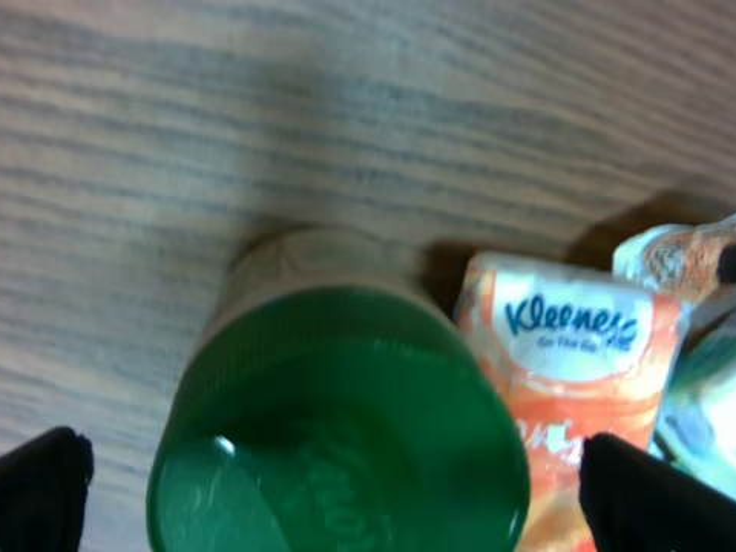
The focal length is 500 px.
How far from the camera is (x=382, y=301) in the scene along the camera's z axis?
0.288ft

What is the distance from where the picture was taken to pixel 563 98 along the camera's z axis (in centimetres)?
15.3

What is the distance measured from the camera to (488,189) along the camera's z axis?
15.8cm

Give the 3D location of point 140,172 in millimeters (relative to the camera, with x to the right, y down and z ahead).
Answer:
(-66, -30, 141)

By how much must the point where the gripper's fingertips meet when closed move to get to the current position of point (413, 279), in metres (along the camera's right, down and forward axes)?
(0.019, -0.033, 0.068)

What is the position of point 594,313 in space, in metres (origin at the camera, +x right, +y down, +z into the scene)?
(0.053, 0.009, 0.120)

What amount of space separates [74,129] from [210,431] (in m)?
0.11

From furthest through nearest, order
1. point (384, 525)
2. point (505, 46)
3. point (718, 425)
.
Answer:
1. point (505, 46)
2. point (718, 425)
3. point (384, 525)

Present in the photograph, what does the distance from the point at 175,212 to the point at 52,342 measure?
0.06m

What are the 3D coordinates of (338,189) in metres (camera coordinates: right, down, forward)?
(-0.009, -0.026, 0.151)

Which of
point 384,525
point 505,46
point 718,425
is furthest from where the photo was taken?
point 505,46

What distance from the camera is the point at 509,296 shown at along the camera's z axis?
0.405 feet

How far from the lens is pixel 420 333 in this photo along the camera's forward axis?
0.08m

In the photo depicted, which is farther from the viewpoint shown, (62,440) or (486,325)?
(486,325)

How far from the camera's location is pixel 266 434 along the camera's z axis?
0.07m

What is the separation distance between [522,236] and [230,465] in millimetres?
121

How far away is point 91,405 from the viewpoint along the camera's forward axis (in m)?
0.16

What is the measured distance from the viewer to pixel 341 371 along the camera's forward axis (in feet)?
0.25

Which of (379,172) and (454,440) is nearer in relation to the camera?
(454,440)

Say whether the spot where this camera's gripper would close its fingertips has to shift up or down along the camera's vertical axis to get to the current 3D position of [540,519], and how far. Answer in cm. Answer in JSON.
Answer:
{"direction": "down", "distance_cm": 2.9}

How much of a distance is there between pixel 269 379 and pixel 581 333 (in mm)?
80

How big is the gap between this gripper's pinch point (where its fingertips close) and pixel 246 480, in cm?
2.4

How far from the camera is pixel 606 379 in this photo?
0.12 meters

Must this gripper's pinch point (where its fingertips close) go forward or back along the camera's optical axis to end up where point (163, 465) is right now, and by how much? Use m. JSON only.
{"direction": "back", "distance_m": 0.019}

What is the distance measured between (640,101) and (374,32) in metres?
0.09

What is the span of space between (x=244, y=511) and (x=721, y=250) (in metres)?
0.15

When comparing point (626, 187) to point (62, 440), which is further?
point (626, 187)
